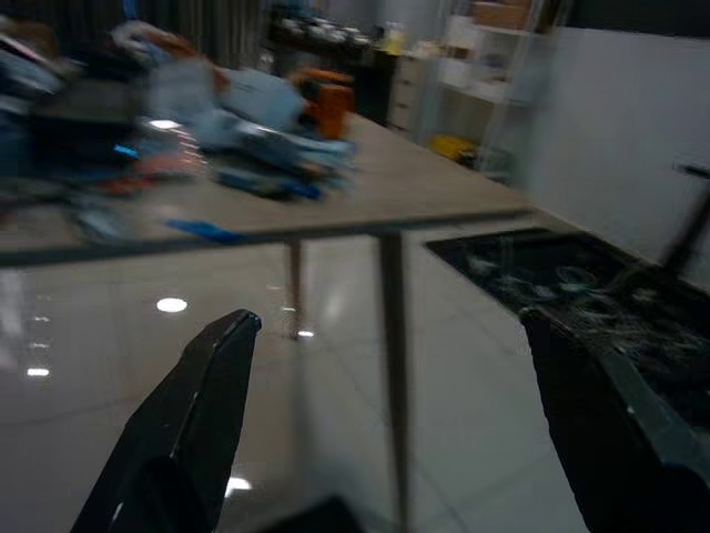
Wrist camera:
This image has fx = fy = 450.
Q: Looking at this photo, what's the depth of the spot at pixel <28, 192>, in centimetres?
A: 39.5cm
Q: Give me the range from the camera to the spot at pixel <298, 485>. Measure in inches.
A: 36.3in
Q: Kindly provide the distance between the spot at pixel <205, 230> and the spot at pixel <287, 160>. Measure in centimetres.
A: 16.9cm
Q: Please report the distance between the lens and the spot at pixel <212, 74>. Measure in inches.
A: 25.2in
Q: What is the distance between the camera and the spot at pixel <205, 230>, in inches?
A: 15.6in
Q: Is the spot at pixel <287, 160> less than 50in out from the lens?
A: yep
